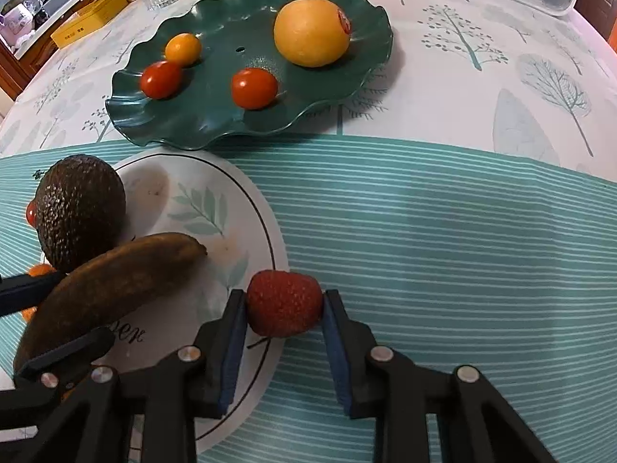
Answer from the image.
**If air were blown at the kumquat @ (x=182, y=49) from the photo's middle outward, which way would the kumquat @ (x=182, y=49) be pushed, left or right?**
left

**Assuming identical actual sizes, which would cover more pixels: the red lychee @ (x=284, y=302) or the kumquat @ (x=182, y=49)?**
the red lychee

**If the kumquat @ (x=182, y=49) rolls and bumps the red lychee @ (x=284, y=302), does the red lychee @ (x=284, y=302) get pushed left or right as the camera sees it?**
right

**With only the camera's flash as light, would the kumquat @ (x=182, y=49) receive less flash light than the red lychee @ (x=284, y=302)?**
yes

